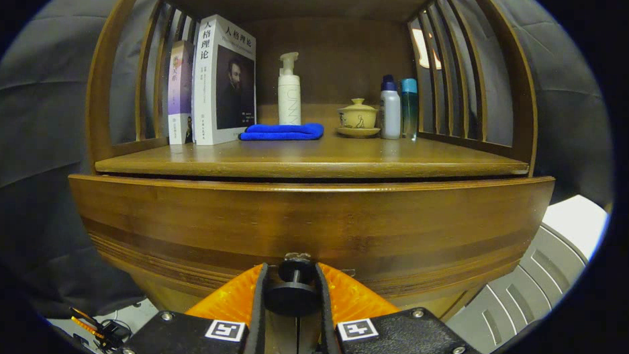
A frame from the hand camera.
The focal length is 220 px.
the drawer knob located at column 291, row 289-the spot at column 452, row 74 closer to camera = The drawer knob located at column 291, row 289.
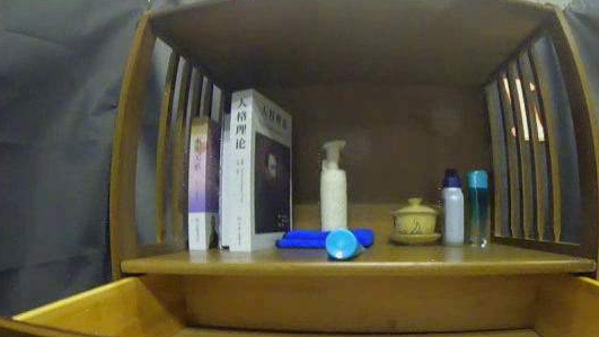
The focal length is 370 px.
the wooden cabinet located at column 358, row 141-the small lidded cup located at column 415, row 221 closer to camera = The small lidded cup.
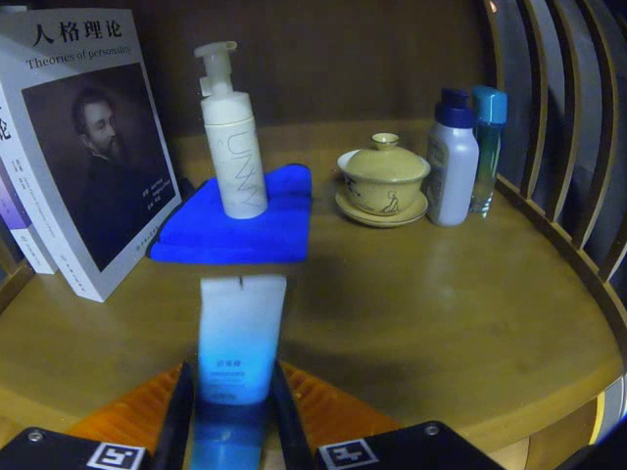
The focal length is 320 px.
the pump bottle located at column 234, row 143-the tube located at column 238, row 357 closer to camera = The tube.
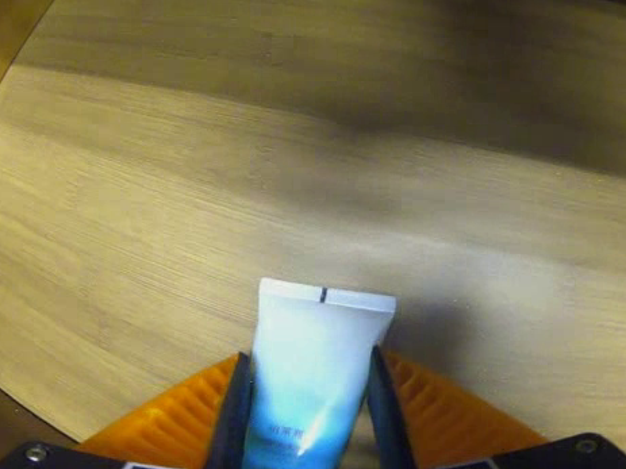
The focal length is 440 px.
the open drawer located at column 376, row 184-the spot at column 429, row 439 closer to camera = The spot at column 429, row 439.
